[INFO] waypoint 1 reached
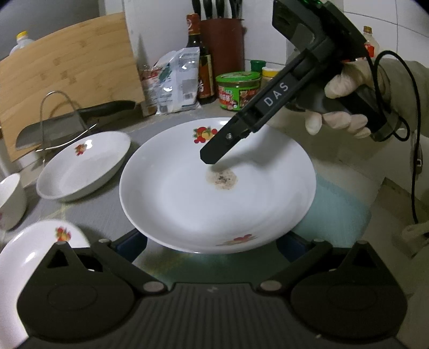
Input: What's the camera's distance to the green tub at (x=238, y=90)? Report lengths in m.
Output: 0.394 m
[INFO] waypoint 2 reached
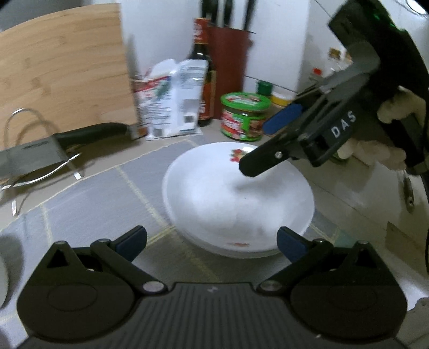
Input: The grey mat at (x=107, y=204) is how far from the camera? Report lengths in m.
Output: 0.245 m
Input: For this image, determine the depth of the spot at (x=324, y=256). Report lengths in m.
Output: 0.076 m
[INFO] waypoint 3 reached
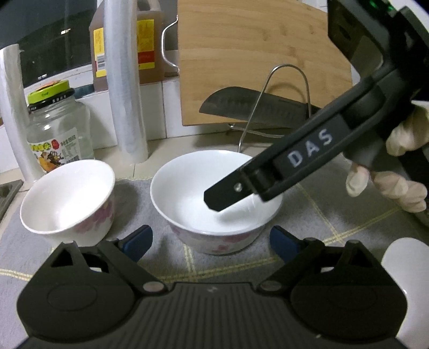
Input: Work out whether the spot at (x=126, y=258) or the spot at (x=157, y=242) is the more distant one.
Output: The spot at (x=157, y=242)
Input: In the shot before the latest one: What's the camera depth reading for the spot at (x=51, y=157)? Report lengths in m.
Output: 0.231 m
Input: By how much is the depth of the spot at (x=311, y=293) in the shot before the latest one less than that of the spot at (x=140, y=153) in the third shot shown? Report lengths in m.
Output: 0.236 m
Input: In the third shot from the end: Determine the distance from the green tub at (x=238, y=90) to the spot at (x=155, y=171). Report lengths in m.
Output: 0.294 m
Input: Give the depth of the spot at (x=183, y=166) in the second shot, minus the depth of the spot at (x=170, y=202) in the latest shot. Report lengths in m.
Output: 0.083 m
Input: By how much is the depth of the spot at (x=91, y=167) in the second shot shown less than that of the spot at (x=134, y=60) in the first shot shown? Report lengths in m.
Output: 0.062 m
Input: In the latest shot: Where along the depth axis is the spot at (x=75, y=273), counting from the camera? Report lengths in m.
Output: 0.055 m
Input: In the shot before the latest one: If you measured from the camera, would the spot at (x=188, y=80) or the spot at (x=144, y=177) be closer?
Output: The spot at (x=144, y=177)
